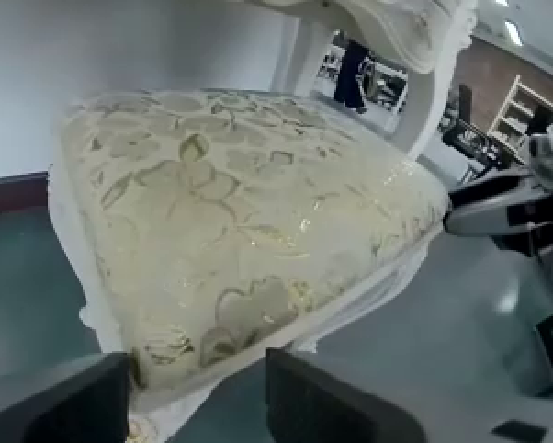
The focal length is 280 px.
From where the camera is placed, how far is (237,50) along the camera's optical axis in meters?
0.64

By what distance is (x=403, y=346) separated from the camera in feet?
2.43

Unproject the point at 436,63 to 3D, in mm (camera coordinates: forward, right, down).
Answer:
(395, 260, -238)

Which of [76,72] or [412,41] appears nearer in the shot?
[412,41]

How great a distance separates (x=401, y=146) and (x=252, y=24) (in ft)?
1.49

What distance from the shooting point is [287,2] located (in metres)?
0.22

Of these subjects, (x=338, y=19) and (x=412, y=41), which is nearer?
(x=412, y=41)

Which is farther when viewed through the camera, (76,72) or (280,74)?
(280,74)

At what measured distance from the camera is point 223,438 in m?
0.41

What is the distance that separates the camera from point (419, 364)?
2.367ft

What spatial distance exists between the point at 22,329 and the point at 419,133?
0.85 meters

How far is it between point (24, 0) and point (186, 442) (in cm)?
83.6

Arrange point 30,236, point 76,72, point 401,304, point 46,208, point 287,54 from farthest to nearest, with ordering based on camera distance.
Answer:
point 401,304
point 287,54
point 46,208
point 30,236
point 76,72

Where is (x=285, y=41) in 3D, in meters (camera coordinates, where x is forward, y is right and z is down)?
(0.700, 0.047, -0.491)

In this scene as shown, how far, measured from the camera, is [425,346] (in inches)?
30.45

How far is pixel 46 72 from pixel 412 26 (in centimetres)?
62.7

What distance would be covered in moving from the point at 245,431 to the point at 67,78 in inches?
30.65

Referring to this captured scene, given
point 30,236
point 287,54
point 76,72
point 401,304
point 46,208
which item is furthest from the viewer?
point 401,304

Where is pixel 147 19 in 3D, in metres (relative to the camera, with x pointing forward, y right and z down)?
(0.452, -0.239, -0.425)

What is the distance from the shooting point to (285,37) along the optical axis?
2.271 feet

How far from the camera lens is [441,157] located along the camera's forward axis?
127.61 inches

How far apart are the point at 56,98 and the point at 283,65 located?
1.951 ft

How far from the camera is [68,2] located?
0.33 meters
